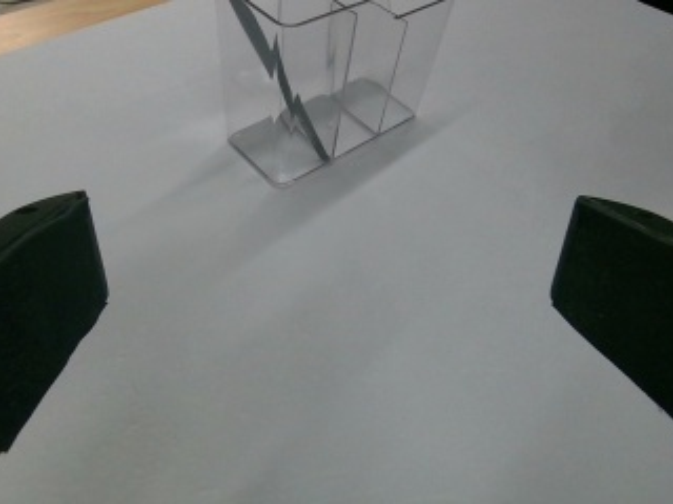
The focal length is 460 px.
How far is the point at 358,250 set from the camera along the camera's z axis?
0.254 metres

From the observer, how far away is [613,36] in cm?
43.8

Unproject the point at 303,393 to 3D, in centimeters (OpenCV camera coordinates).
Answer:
(-1.5, 6.3, 20.2)

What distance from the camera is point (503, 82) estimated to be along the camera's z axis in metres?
0.373

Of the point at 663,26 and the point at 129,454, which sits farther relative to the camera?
the point at 663,26

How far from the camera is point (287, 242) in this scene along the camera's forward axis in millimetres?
252

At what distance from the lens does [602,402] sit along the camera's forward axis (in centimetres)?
21.9

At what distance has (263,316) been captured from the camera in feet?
0.730

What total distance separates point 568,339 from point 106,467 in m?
0.221

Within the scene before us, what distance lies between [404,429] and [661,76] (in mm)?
392

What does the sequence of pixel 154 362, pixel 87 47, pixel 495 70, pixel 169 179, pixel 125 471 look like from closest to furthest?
pixel 125 471, pixel 154 362, pixel 169 179, pixel 87 47, pixel 495 70

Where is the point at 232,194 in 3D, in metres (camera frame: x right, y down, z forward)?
(-0.062, -0.034, 0.268)

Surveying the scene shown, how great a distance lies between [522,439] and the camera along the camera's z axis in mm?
203

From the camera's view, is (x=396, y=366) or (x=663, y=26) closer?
(x=396, y=366)

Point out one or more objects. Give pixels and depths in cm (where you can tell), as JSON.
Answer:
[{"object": "pen", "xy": [291, 103], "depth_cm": 22.9}, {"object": "clear plastic organizer", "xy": [383, 72]}]

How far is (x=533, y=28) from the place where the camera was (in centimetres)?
43.2

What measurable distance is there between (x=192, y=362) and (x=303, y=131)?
135 millimetres

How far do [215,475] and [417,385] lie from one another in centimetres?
9.6
